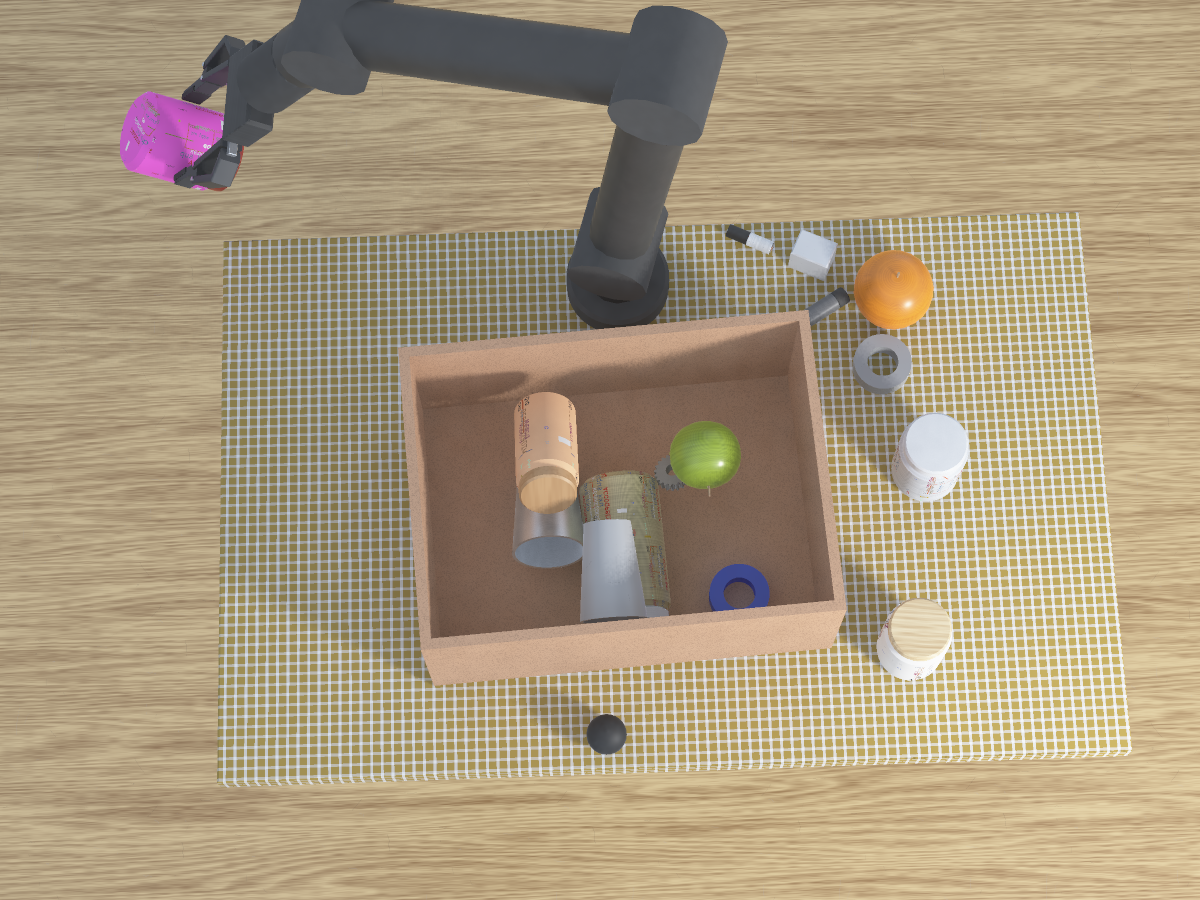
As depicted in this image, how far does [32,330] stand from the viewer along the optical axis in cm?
346.1

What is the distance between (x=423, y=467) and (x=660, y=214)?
350 millimetres

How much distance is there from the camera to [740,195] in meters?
3.514

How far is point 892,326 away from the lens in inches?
97.89

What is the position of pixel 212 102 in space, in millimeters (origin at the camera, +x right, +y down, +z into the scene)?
(-571, -512, 3562)

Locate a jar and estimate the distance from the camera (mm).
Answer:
(546, 452), 2334 mm

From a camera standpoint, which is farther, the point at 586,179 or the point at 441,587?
the point at 586,179

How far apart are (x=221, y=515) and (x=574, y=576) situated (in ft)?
1.204

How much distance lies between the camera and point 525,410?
7.817 ft

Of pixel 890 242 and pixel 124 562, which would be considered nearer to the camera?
pixel 890 242

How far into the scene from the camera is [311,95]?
11.695 ft

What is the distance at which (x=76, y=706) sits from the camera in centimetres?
330.3

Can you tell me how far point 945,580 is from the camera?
96.35 inches

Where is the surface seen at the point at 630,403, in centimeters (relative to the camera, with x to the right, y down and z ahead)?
(3.2, -4.8, 250.1)

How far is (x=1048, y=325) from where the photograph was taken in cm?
252.6

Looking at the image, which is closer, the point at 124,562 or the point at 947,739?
the point at 947,739

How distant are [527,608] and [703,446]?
256 mm

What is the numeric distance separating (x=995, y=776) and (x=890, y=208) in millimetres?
834

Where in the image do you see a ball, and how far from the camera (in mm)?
[606, 734], 2364 mm
